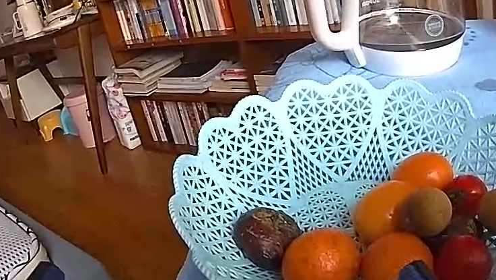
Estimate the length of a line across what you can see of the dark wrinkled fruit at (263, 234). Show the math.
Real span ≈ 3.2 cm
Endpoints: (248, 260), (278, 210)
Apparent span = √((278 - 248)² + (260 - 210)²) = 58 px
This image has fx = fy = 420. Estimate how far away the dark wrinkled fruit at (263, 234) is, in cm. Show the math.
Depth = focal length × real span / apparent span = 420 × 3.2 / 58 = 23.2 cm
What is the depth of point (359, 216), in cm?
21.8
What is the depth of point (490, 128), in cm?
23.1
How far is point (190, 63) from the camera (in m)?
1.95
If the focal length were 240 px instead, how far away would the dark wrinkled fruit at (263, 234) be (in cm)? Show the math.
Depth = focal length × real span / apparent span = 240 × 3.2 / 58 = 13.2 cm
